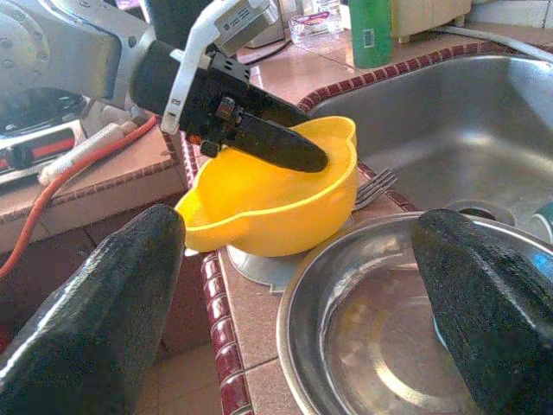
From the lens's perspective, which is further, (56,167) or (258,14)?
(56,167)

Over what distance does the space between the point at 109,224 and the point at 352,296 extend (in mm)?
659

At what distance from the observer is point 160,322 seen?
0.08 meters

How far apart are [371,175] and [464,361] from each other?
24.0 centimetres

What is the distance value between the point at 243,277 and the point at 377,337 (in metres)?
0.10

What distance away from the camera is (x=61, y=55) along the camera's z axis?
20.1 centimetres

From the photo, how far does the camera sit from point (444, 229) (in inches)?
3.30

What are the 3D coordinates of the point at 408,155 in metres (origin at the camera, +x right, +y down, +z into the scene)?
(0.219, -0.077, 0.572)

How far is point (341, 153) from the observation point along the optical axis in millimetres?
246

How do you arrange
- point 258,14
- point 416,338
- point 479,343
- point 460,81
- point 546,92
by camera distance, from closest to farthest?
1. point 479,343
2. point 416,338
3. point 258,14
4. point 546,92
5. point 460,81

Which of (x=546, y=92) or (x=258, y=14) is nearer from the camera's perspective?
(x=258, y=14)

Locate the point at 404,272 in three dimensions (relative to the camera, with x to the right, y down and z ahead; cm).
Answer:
(7.6, 4.2, 20.4)

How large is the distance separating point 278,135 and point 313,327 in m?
0.13

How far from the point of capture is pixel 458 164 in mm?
552

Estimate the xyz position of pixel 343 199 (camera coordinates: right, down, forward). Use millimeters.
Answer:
(39, -1, 201)

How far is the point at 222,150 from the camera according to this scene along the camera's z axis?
0.827 feet

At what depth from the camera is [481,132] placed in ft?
1.79

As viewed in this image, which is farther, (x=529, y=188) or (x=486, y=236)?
(x=529, y=188)

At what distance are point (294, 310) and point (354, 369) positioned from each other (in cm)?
4.1

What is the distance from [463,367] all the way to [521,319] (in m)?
0.03

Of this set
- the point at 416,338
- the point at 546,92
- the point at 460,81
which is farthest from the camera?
the point at 460,81

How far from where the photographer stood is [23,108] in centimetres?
77.9

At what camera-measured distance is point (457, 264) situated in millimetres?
76
